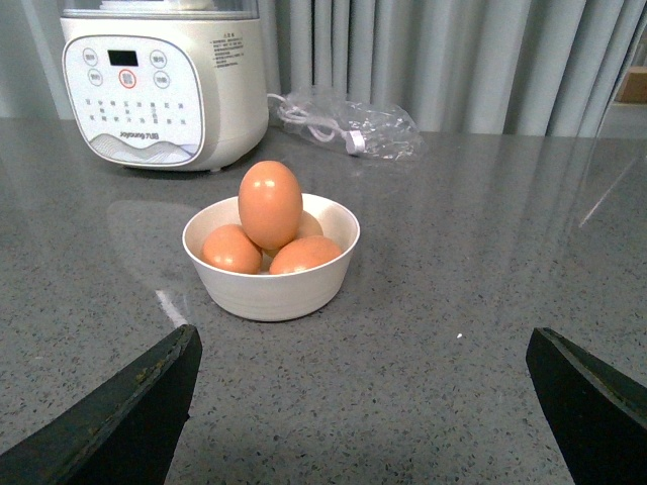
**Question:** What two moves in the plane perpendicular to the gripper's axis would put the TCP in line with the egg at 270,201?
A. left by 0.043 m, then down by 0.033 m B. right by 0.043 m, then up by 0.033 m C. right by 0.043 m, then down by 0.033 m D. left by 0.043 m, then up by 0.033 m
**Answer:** A.

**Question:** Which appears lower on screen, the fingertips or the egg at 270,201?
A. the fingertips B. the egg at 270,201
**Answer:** A.

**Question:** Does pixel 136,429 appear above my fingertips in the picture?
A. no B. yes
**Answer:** A.

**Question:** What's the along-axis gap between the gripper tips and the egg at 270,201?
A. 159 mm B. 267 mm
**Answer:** A.

